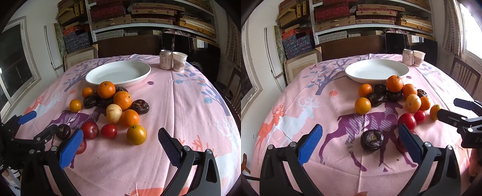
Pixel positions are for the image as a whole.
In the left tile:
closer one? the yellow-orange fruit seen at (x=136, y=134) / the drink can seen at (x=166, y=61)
The yellow-orange fruit.

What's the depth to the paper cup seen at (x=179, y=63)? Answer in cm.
Approx. 32.0 centimetres.

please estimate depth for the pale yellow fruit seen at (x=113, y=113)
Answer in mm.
Approx. 181 millimetres.

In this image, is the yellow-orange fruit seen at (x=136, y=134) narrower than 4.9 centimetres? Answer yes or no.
Yes.

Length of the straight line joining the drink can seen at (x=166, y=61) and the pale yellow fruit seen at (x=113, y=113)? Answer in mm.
Approx. 347 millimetres.

